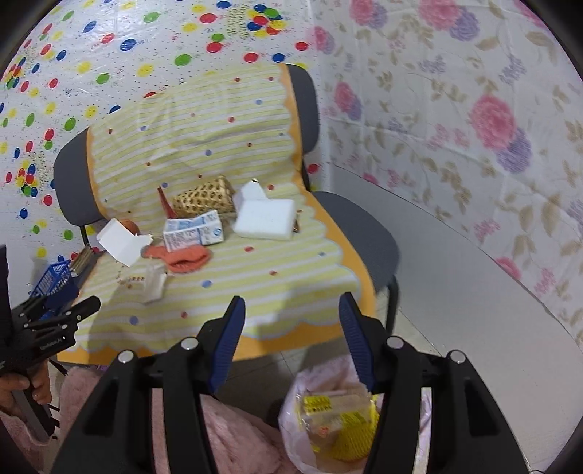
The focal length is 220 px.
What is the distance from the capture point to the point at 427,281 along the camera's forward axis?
569 mm

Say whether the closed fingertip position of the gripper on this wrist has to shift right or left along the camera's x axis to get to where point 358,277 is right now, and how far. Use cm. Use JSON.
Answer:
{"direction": "right", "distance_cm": 9.1}

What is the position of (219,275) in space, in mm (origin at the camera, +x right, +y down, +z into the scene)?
(-108, 44, 328)

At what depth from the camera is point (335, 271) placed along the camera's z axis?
0.305 meters

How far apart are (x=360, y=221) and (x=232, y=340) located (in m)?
0.345

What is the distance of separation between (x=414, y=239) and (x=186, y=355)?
2.127 ft

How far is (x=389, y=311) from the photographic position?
349 millimetres

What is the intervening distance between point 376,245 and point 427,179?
292 mm

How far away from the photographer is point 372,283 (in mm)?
290

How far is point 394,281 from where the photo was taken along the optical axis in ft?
1.042

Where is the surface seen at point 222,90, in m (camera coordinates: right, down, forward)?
(-0.164, -0.374, 0.428)

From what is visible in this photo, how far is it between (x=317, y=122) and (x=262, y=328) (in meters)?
0.481

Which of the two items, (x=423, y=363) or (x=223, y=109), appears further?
(x=223, y=109)

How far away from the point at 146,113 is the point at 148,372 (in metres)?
0.580

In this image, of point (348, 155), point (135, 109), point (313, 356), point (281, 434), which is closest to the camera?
point (281, 434)

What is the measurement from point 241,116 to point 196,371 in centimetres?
53.0

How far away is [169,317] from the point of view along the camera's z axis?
0.271 m

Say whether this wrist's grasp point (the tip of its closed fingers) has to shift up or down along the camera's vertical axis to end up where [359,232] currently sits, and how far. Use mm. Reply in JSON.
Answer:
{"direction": "up", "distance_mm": 60}

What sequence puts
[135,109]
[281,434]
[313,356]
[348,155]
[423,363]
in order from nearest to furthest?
[423,363]
[281,434]
[135,109]
[313,356]
[348,155]

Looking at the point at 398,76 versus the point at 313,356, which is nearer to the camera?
the point at 398,76

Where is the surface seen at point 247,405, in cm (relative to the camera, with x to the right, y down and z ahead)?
(-12.8, 47.4, 54.1)

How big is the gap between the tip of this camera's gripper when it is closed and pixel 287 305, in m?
0.152

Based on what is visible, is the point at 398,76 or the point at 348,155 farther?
the point at 348,155

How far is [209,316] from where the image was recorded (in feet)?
0.884

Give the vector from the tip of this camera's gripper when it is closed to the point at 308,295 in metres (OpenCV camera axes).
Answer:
(0.022, 0.027, 0.153)

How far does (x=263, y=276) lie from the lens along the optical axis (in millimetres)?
319

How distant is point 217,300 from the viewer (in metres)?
0.289
